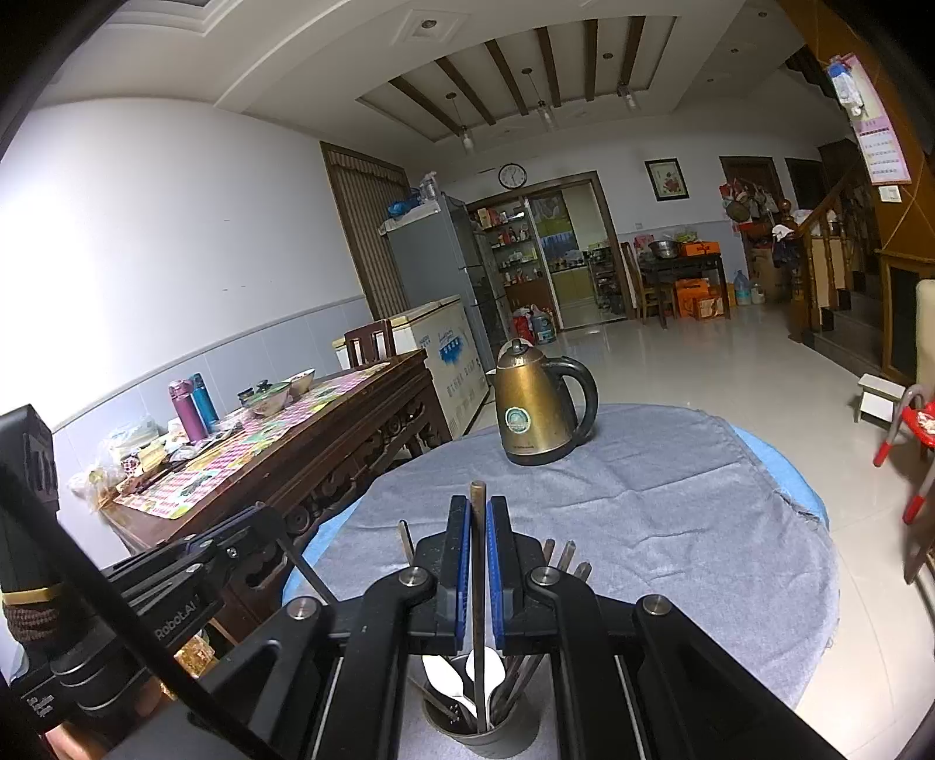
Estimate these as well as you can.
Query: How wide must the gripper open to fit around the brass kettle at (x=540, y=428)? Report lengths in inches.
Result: 7.7 inches
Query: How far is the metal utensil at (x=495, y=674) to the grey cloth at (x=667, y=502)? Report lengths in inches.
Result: 14.7 inches
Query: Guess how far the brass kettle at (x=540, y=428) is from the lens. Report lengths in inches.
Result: 26.3 inches
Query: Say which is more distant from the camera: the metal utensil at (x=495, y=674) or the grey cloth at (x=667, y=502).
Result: the grey cloth
